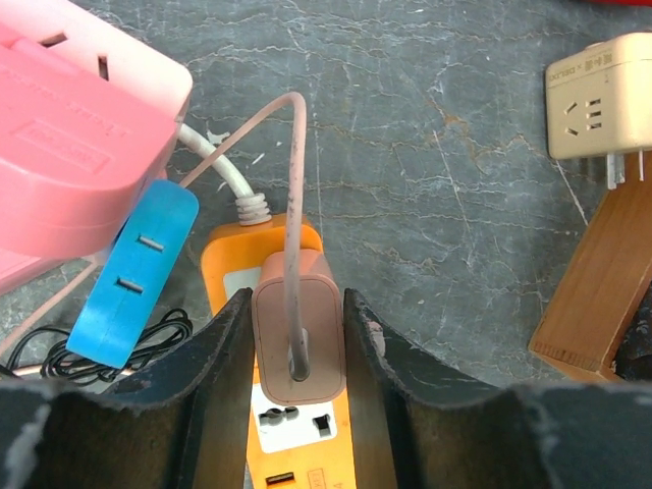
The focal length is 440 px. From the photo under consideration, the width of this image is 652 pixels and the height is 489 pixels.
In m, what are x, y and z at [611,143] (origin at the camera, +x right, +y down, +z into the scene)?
(0.150, -0.053, 0.238)

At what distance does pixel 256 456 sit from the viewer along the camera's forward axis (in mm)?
191

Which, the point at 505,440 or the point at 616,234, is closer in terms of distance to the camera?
the point at 505,440

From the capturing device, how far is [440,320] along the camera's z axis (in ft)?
0.854

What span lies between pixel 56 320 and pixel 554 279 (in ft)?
0.934

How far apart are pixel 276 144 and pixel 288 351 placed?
4.88 inches

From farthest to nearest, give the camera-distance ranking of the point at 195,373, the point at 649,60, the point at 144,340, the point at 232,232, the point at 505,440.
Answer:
the point at 649,60
the point at 144,340
the point at 232,232
the point at 195,373
the point at 505,440

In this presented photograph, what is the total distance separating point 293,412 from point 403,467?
138 millimetres

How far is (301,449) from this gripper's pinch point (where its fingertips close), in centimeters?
8.6

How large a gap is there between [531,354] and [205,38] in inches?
10.40

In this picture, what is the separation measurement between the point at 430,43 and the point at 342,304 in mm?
179

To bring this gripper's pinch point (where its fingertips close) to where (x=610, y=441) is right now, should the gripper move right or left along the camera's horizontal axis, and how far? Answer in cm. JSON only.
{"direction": "right", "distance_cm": 3.0}

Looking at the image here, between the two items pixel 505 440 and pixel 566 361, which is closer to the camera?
pixel 505 440

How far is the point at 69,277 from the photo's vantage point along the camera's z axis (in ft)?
0.632

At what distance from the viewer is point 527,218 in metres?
0.278

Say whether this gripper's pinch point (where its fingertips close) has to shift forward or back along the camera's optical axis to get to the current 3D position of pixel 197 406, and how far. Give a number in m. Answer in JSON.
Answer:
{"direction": "back", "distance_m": 0.084}

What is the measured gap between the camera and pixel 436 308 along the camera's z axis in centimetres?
25.9

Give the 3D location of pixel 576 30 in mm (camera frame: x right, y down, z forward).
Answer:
(157, -135, 283)

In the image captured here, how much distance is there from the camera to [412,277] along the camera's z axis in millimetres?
252

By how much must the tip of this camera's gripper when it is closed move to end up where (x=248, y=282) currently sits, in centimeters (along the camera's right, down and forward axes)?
(-2.2, -0.4, 2.7)

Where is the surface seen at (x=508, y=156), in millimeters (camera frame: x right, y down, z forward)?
(110, -53, 271)

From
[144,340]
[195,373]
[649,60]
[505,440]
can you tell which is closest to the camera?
[505,440]

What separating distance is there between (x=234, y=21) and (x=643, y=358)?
26.8 centimetres

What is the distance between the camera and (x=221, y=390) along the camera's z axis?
0.081m

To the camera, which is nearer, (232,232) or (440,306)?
(232,232)

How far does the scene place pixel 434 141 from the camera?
25.3 centimetres

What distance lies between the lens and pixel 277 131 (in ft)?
0.729
